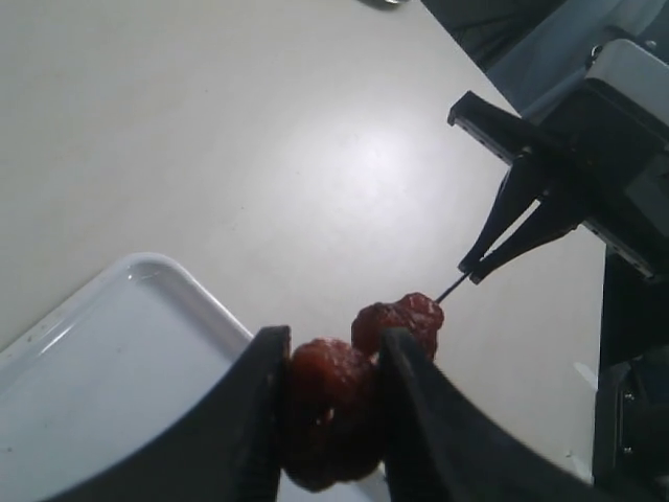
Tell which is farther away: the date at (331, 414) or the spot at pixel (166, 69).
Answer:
the spot at pixel (166, 69)
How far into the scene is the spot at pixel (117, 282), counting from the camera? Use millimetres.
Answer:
approximately 314 mm
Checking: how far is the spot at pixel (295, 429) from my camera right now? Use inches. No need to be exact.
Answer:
approximately 4 in
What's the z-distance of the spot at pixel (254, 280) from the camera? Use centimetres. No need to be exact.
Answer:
approximately 38 cm
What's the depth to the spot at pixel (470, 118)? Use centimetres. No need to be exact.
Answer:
approximately 34 cm
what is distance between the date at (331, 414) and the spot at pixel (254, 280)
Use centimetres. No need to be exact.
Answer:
approximately 28 cm
